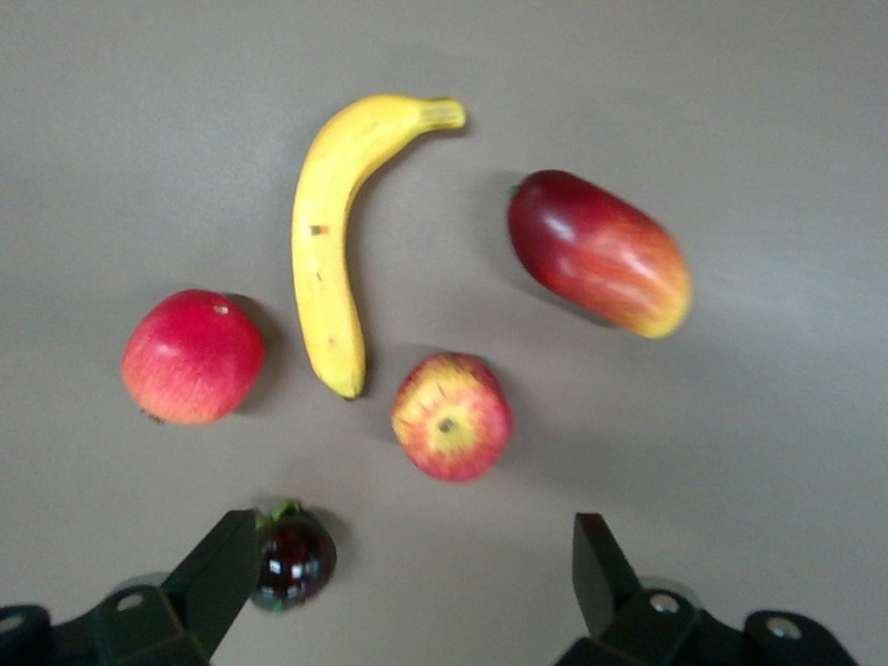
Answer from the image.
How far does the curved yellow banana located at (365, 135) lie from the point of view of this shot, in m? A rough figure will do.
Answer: Roughly 0.30 m.
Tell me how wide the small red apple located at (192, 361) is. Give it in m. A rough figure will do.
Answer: Roughly 0.08 m.
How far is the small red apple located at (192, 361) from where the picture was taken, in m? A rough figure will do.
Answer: Roughly 0.29 m.
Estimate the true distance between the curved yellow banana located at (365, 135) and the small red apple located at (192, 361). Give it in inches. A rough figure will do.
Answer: Roughly 6 in.
